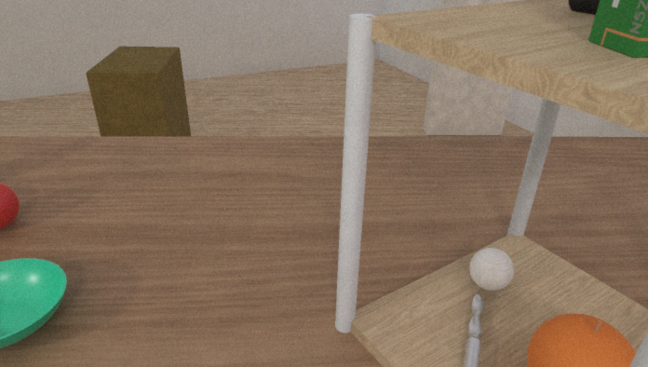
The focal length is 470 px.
Question: How far away from the viewer does the spot at (586,105) sit?
[A] 20.3 cm [B] 2.4 cm [C] 5.0 cm [D] 10.0 cm
Answer: A

Question: How far away from the viewer does the ball at (492,269) sit?
[A] 22.3 cm [B] 45.6 cm
Answer: B

Question: How far away from the viewer does the spot at (551,319) sit?
[A] 54.7 cm [B] 36.5 cm
Answer: B

Question: How far away from the viewer does the bowl at (0,304) sit?
[A] 18.7 cm [B] 46.6 cm [C] 29.5 cm [D] 11.8 cm
Answer: B

Question: How far away from the viewer does the spot at (567,263) sit?
[A] 24.1 cm [B] 241.9 cm [C] 52.0 cm [D] 112.2 cm
Answer: C

Question: How far away from the viewer does the spot at (587,120) sit?
[A] 29.3 cm [B] 249.4 cm [C] 122.2 cm [D] 59.9 cm
Answer: B

Question: Is the spot at (406,298) at a shallower depth than the spot at (568,217)?
[A] Yes [B] No
Answer: A

